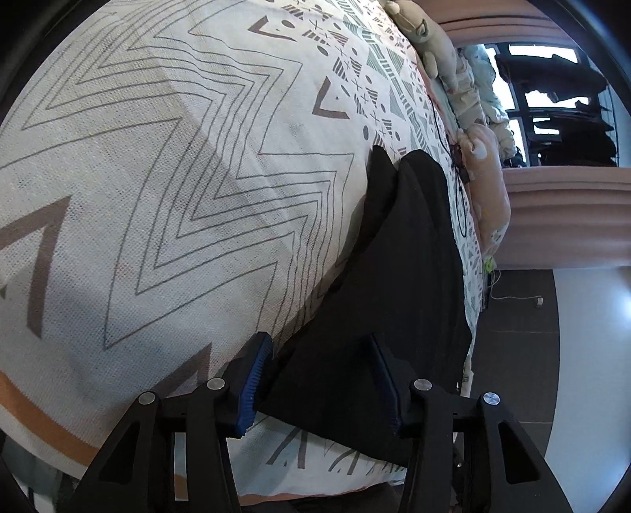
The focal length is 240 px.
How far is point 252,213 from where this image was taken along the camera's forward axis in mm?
116

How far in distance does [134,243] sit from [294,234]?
8.5 cm

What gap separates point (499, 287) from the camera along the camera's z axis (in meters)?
1.731

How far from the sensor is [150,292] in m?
0.079

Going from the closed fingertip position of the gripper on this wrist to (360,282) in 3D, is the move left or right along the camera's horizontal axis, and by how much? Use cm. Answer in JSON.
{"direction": "right", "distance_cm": 2.8}

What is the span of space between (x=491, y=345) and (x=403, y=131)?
6.076 ft

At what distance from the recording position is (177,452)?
7.3 cm

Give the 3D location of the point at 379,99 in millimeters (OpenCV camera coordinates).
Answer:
(88, -241, 267)

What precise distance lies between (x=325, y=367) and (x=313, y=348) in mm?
14

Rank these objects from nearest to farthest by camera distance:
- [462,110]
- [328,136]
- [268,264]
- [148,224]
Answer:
[148,224] < [268,264] < [328,136] < [462,110]

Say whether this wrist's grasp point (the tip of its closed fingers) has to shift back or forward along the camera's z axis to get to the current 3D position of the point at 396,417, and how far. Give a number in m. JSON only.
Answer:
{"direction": "back", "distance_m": 0.066}

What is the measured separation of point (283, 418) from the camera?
0.112 meters

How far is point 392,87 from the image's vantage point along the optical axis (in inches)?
12.64

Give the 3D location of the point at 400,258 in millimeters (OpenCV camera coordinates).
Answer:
(66, -11, 183)

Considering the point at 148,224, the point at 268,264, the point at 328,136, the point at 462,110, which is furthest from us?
the point at 462,110

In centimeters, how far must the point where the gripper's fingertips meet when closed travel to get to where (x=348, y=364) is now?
2.7

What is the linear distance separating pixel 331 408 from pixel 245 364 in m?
0.072

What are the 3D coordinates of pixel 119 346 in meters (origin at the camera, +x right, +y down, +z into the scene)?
(-0.074, 0.027, 0.067)

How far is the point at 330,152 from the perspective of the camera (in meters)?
0.165

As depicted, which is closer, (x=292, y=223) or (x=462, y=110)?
(x=292, y=223)

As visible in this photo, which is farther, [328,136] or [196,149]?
[328,136]

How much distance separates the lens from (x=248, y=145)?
112mm

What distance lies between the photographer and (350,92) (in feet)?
0.650

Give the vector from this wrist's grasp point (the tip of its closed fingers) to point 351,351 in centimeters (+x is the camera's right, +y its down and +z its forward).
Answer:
(2.1, 1.0, 0.5)

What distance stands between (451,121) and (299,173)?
4.135 ft

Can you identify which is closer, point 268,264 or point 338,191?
point 268,264

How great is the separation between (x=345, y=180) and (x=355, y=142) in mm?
51
